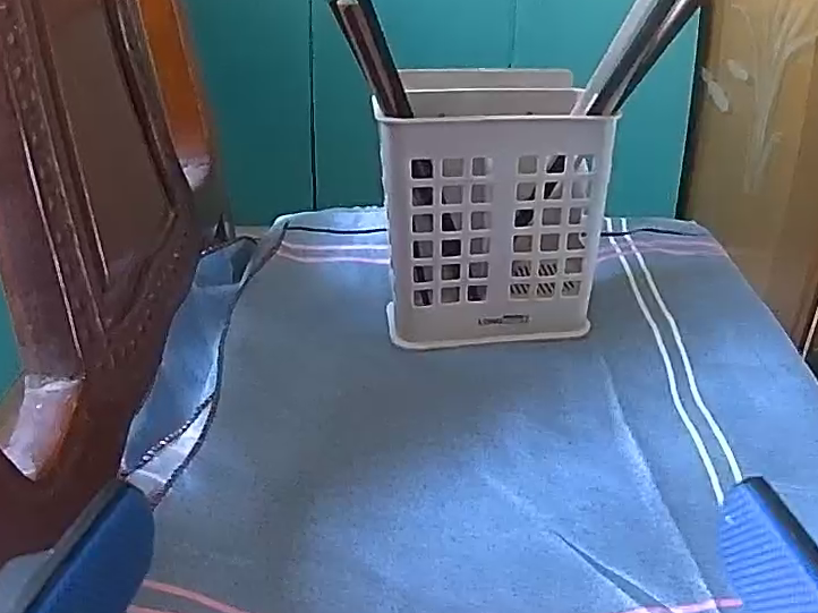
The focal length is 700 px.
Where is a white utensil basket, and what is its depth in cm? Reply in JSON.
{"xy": [496, 181], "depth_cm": 40.3}
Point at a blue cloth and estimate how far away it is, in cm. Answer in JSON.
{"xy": [440, 601], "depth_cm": 27.3}
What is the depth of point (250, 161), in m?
1.499
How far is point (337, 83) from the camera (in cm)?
142.4
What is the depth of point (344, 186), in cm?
153.6
